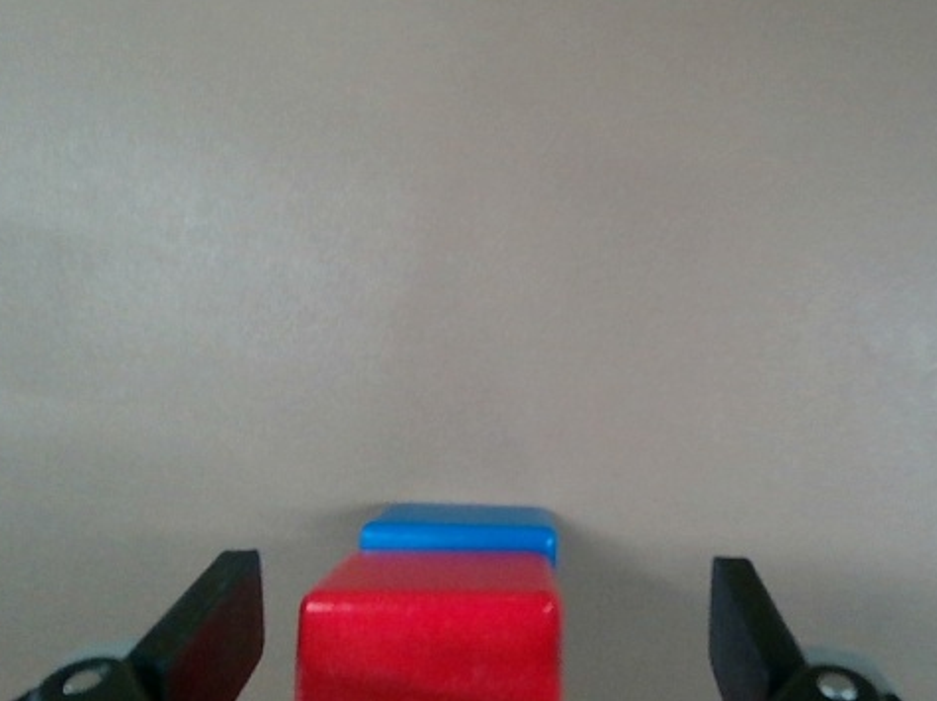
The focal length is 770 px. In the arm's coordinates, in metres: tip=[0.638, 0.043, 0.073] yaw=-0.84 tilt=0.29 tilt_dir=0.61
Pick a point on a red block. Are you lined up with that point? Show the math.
Red block: pixel (433, 670)
Going straight down, the gripper lands at: (494, 575)
Error right in the picture ≈ -0.011 m
Error up in the picture ≈ -0.013 m
Picture right, in the arm's axes = (cos(yaw), sin(yaw)) = (cos(-0.84), sin(-0.84)) = (0.667, -0.745)
Picture up, in the arm's axes = (-sin(yaw), cos(yaw)) = (0.745, 0.667)
Move = error right * picture right + error up * picture up = -0.011 * (0.667, -0.745) + (-0.013) * (0.745, 0.667) = (-0.017, 0.000) m
Target = tip + move = (0.638, 0.043) + (-0.017, 0.000) = (0.621, 0.043) m
Length of the move = sqrt((-0.017)^2 + 0.000^2) = 0.017 m
Lined up (within 0.02 m)? 0.017 < 0.02, so yes
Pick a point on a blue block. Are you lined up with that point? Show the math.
Blue block: pixel (461, 532)
Going straight down, the gripper lands at: (494, 575)
Error right in the picture ≈ -0.009 m
Error up in the picture ≈ 0.005 m
Picture right, in the arm's axes = (cos(yaw), sin(yaw)) = (cos(-0.84), sin(-0.84)) = (0.667, -0.745)
Picture up, in the arm's axes = (-sin(yaw), cos(yaw)) = (0.745, 0.667)
Move = error right * picture right + error up * picture up = -0.009 * (0.667, -0.745) + 0.005 * (0.745, 0.667) = (-0.002, 0.010) m
Target = tip + move = (0.638, 0.043) + (-0.002, 0.010) = (0.636, 0.053) m
Length of the move = sqrt((-0.002)^2 + 0.010^2) = 0.010 m
Lined up (within 0.02 m)? 0.010 < 0.02, so yes
